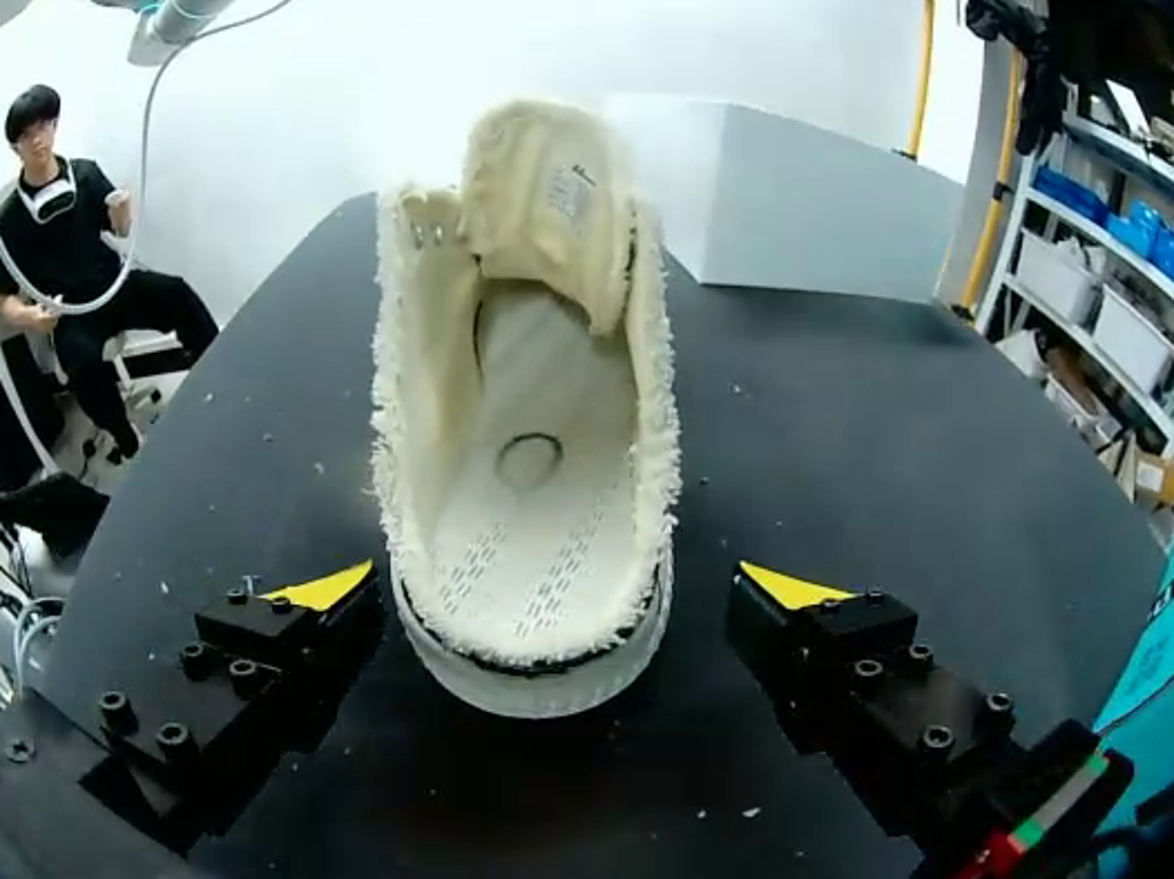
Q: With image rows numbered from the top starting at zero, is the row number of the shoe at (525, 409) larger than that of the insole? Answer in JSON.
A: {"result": "no"}
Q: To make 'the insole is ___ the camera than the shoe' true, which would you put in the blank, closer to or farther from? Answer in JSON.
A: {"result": "closer to"}
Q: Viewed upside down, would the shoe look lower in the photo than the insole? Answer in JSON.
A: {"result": "yes"}
